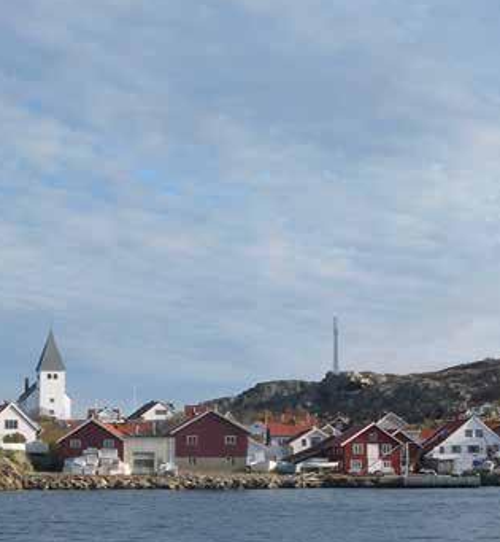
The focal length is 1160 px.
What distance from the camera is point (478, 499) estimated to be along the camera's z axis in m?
79.2

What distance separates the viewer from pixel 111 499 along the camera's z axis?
73.3 metres

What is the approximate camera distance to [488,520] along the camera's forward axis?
175 feet

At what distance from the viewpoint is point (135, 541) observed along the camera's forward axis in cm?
3893

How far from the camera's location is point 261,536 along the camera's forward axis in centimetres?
4177

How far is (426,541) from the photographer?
3986 centimetres

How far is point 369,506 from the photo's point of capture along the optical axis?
68.0 m
